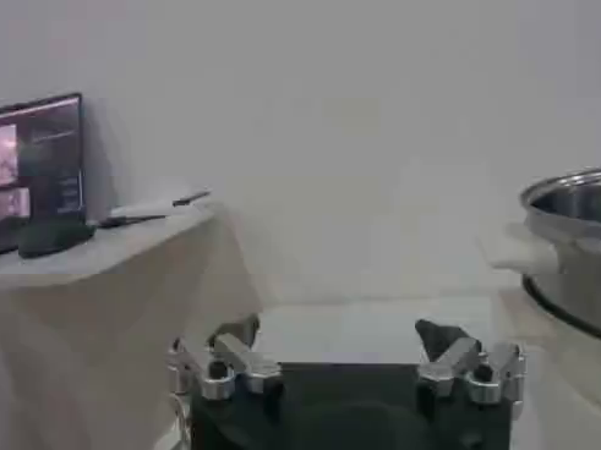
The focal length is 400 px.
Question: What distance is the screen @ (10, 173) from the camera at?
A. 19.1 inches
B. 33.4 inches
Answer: B

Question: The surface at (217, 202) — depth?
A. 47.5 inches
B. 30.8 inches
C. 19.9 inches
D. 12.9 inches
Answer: B

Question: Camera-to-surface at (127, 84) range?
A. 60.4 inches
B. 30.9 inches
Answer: B

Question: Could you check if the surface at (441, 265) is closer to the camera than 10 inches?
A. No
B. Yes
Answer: A

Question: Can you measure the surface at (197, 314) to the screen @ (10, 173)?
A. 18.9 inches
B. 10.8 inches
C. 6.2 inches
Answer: A

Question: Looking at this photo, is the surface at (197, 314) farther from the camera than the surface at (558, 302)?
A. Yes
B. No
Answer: A

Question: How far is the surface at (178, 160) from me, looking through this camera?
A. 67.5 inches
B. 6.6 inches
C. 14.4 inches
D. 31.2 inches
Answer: D

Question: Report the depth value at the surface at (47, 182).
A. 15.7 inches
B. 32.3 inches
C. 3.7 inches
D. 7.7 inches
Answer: B

